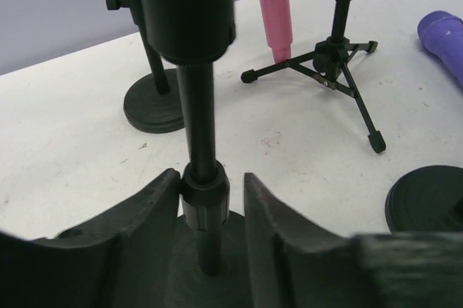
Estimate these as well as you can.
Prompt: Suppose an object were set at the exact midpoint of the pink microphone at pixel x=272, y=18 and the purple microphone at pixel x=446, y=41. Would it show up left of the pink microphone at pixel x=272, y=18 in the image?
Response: No

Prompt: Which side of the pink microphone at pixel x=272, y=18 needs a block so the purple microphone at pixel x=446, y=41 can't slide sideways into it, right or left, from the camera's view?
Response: Right

